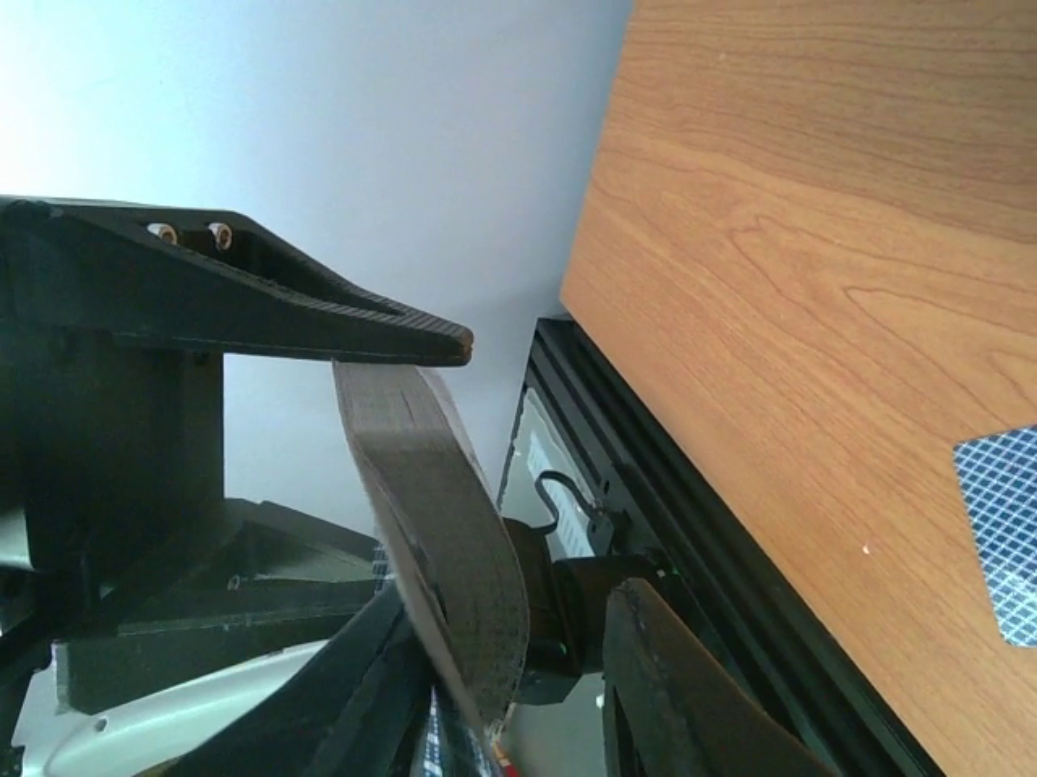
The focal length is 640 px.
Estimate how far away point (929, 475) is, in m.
0.22
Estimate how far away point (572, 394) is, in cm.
52.5
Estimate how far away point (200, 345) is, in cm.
11.6
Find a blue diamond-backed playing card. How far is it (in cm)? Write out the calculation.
Pixel: (995, 465)
Edge pixels: (995, 436), (995, 615)
Apparent size = 615 - 436 = 179 px
Real size ≈ 5.5 cm
Distance from the camera = focal length · real size / apparent size = 640 · 5.5 / 179 = 19.7 cm
